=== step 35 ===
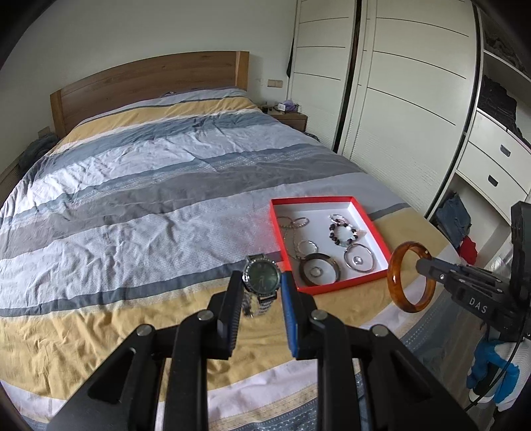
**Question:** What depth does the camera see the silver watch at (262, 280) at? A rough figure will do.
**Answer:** 109 millimetres

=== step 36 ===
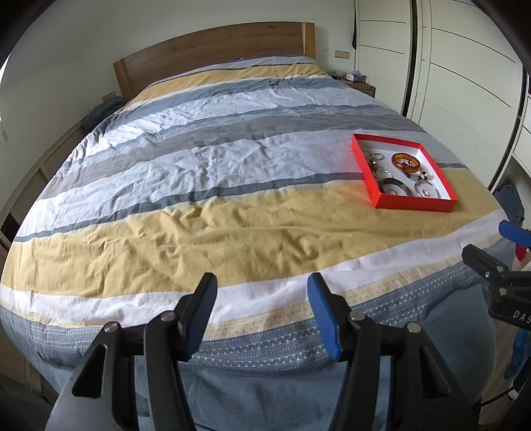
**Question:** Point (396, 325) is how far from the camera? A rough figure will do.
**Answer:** 189 millimetres

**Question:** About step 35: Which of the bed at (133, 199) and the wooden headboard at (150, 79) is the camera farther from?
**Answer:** The wooden headboard

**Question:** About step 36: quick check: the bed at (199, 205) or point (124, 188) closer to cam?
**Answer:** The bed at (199, 205)

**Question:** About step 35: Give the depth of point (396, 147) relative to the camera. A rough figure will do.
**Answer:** 1027 millimetres

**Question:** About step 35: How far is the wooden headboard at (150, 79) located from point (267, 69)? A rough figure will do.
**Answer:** 1108 millimetres

